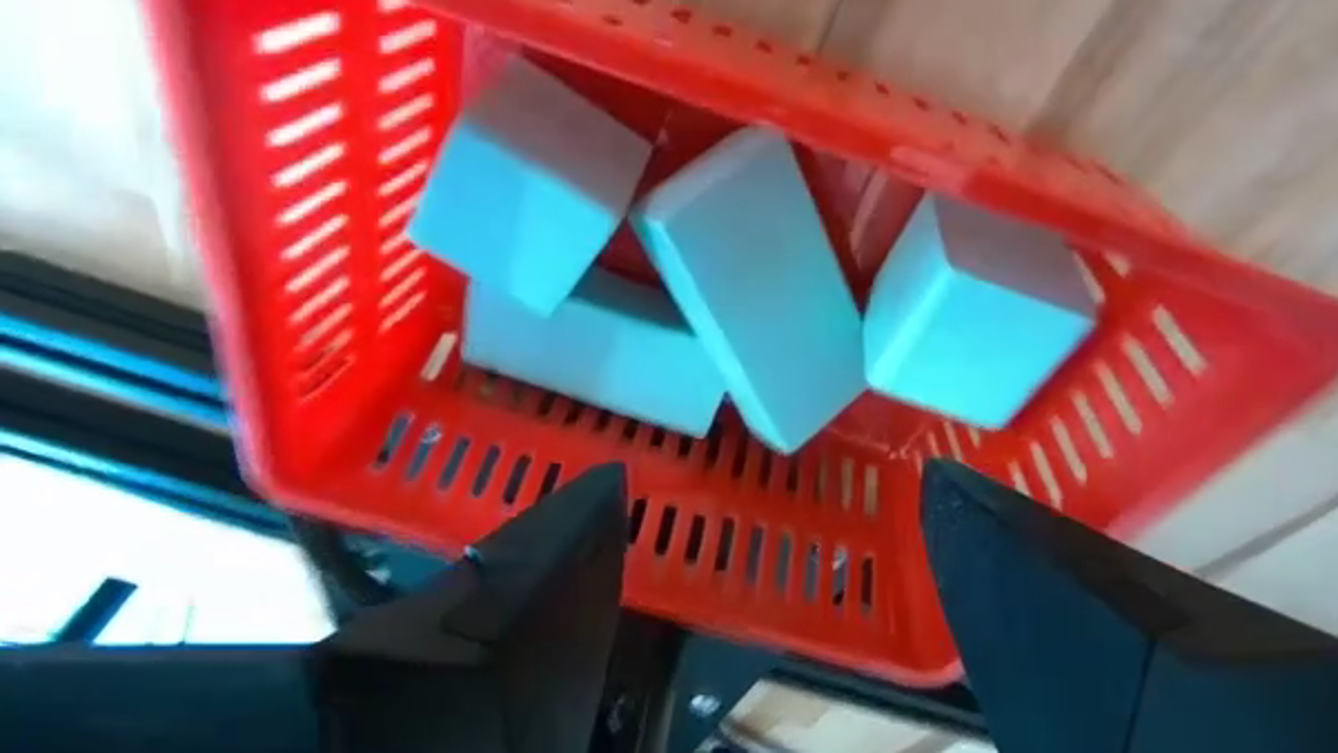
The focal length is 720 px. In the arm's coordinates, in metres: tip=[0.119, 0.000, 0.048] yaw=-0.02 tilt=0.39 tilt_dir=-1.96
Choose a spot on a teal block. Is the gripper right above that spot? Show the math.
Teal block: at (724, 221)
Where the gripper would land: (801, 327)
Offset right in the picture ≈ -0.015 m
Offset up in the picture ≈ 0.023 m
Picture right, in the arm's axes = (cos(yaw), sin(yaw)) = (cos(-0.02), sin(-0.02)) = (1.000, -0.020)
Picture up, in the arm's axes = (-sin(yaw), cos(yaw)) = (0.020, 1.000)
Move = offset right × picture right + offset up × picture up = -0.015 × (1.000, -0.020) + 0.023 × (0.020, 1.000) = (-0.015, 0.023) m
Goal = tip + move = (0.119, 0.000) + (-0.015, 0.023) = (0.104, 0.023) m
Length of the move = √((-0.015)² + 0.023²) = 0.027 m
Lined up (within 0.02 m)? 0.027 ≥ 0.02, so no
